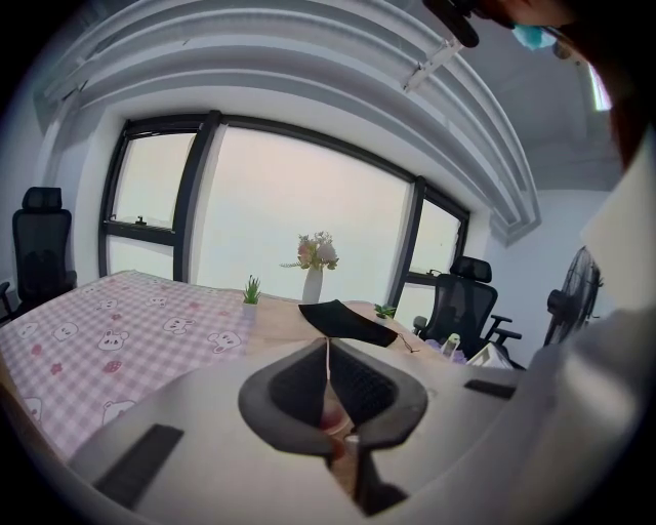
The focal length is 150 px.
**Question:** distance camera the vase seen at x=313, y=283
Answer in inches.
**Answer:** About 24.8 in

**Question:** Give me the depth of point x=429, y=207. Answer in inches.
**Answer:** About 50.9 in

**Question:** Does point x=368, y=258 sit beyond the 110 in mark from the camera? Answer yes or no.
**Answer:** No

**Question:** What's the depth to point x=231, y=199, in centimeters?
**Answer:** About 89.7 cm

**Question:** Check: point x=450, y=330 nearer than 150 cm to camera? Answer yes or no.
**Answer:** Yes

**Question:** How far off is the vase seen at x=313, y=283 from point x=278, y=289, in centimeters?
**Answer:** About 56.0 cm

